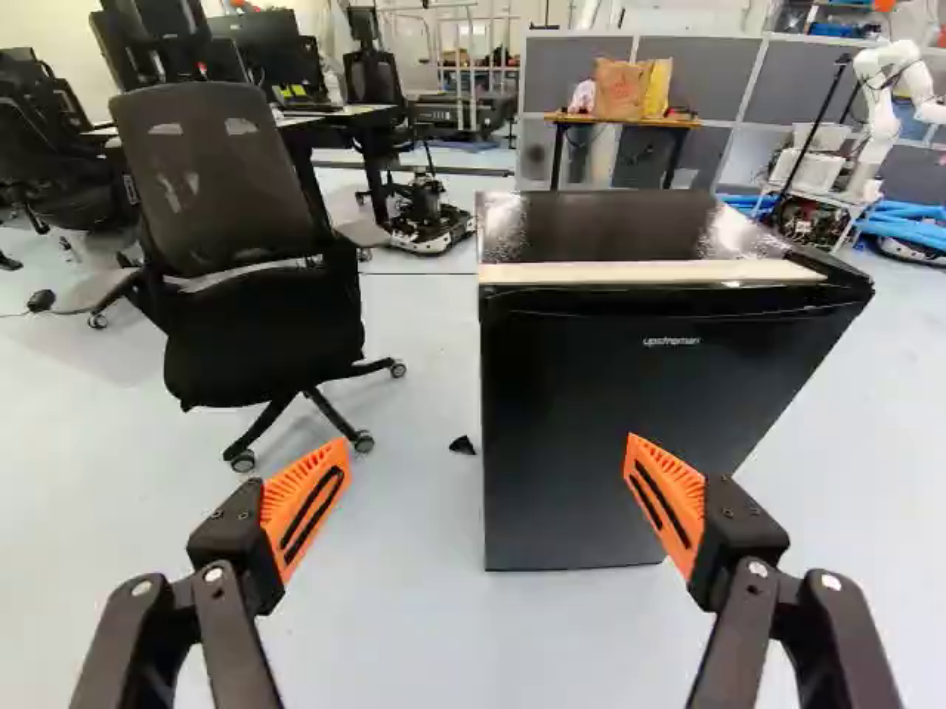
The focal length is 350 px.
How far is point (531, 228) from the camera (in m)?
0.531
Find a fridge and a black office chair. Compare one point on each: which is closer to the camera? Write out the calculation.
Fridge: pixel (636, 401), depth ≈ 49.1 cm
Black office chair: pixel (266, 328), depth ≈ 88.6 cm
Compare the depths: 49.1 < 88.6
Closer: fridge
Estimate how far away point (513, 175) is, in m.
4.320
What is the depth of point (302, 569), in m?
0.916
